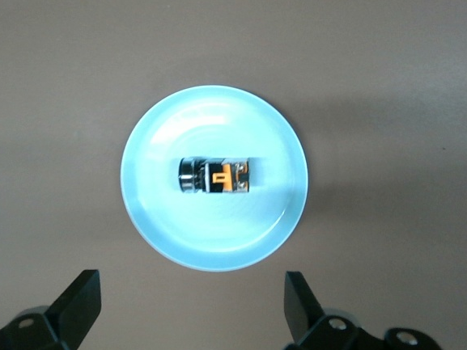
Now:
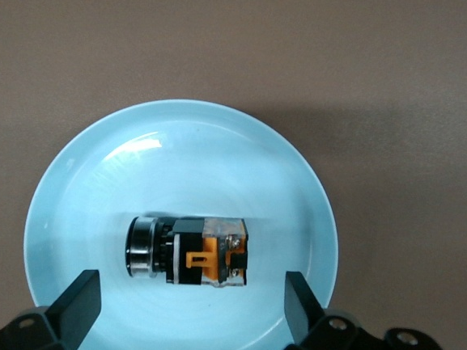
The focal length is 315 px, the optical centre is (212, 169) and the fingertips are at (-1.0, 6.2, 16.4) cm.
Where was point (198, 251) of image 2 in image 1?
[220, 172]
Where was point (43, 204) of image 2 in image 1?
[130, 154]
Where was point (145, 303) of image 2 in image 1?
[191, 206]
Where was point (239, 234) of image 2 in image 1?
[243, 162]
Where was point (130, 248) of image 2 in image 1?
[181, 175]
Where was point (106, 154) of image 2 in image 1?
[165, 123]
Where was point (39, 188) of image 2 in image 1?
[127, 146]
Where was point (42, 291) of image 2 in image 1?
[132, 203]
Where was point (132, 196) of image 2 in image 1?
[181, 147]
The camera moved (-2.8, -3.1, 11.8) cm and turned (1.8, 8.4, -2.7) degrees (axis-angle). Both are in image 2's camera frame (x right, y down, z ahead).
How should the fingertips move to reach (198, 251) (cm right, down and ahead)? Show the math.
In image 1: (220, 172)
Lens distortion: small
Corrected for the turn = (220, 172) rotated by (-1.8, -8.4, 2.7) degrees = (173, 181)
Parallax in y = 181 - 251 = -70 px
Pixels from centre = 181 - 169 = 12 px
Depth = (focal length × move down - pixels from centre × move ahead) / parallax = (315 × (-3.1) - 12 × 11.8) / (-70) = (-976.5 - 141.6) / (-70) = -1118.1 / (-70) = 16.0 cm
Right of the camera = (x - centre x) × depth / focal length = (198 - 212) × 16.0 / 315 = -0.7 cm
Down from the camera = (y - centre y) × depth / focal length = (251 - 169) × 16.0 / 315 = 4.2 cm
Offset = (right, down, depth) - fingertips = (-0.7, 4.2, 16.0) - (-1.0, 6.2, 16.4) = (0.3, -2.0, -0.4) cm
Is that point where the fingertips would close? no
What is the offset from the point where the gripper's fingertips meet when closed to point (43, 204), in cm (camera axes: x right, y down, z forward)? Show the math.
In image 1: (130, 154)
Lens distortion: small
Corrected for the turn = (130, 154) rotated by (-1.8, -8.4, 2.7) degrees = (79, 158)
Parallax in y = 158 - 204 = -46 px
Pixels from centre = 158 - 169 = -11 px
Depth = (focal length × move down - pixels from centre × move ahead) / parallax = (315 × (-3.1) - (-11) × 11.8) / (-46) = (-976.5 - (-129.8)) / (-46) = -846.7 / (-46) = 18.4 cm
Right of the camera = (x - centre x) × depth / focal length = (43 - 212) × 18.4 / 315 = -9.9 cm
Down from the camera = (y - centre y) × depth / focal length = (204 - 169) × 18.4 / 315 = 2.0 cm
Offset = (right, down, depth) - fingertips = (-9.9, 2.0, 18.4) - (-1.0, 6.2, 16.4) = (-8.9, -4.2, 2.0) cm
Is that point where the fingertips would close? no
